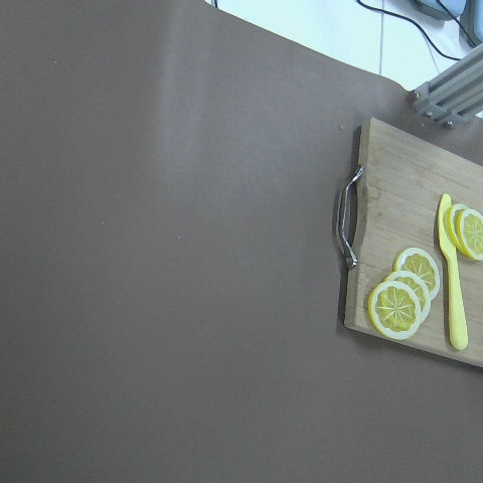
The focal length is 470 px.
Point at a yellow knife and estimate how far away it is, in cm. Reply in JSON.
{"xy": [457, 307], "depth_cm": 48.8}
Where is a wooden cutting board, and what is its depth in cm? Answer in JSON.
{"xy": [403, 183], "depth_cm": 51.7}
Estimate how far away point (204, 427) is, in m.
0.396
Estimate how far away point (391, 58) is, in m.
0.745
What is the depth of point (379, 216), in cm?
49.4
